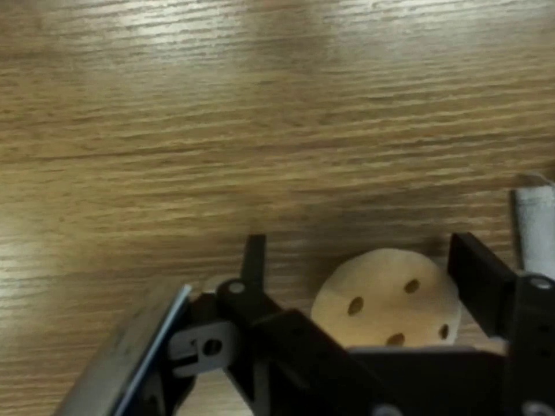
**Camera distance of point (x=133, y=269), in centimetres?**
About 16.9cm.

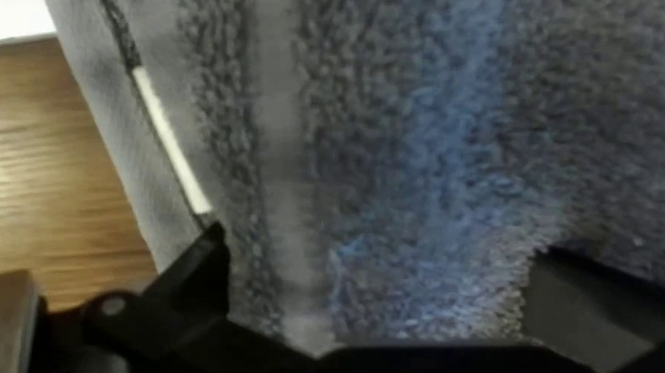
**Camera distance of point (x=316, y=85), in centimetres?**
About 11.1cm.

